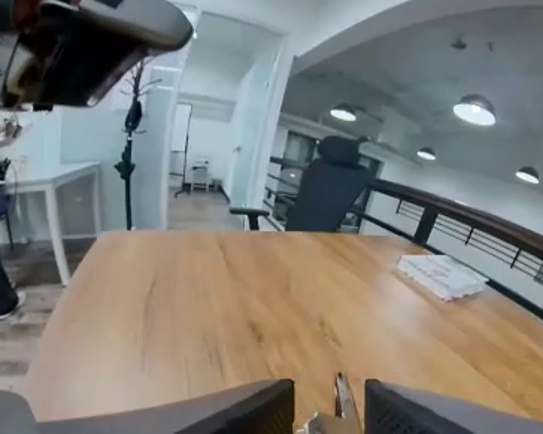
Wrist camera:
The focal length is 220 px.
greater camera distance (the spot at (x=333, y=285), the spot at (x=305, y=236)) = the spot at (x=305, y=236)
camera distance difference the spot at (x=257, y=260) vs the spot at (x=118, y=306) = 194 mm
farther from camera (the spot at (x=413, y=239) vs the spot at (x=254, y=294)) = the spot at (x=413, y=239)
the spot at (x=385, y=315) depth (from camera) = 331 mm
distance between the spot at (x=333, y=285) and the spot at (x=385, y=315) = 119 mm
